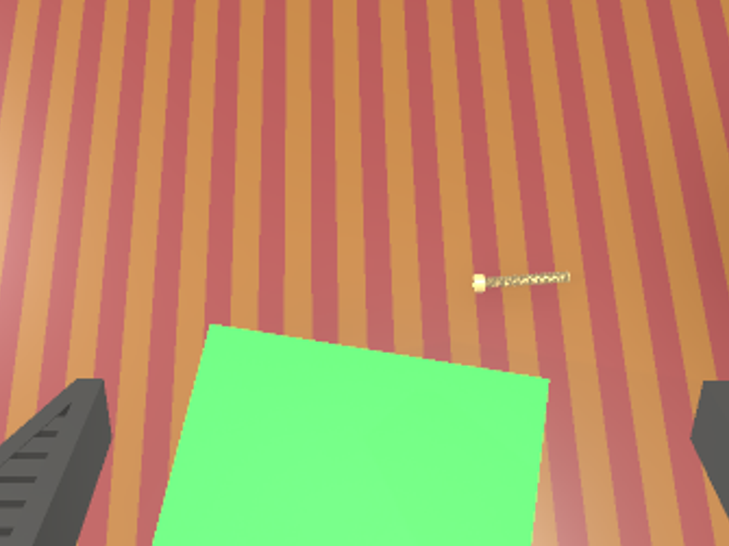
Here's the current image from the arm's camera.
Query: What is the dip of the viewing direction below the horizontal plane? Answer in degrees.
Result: Approx. 70 deg.
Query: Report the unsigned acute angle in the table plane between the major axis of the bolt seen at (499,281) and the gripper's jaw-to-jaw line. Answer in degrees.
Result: Approx. 3 deg.
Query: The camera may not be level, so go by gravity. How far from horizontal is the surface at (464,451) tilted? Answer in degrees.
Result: Approx. 0 deg.
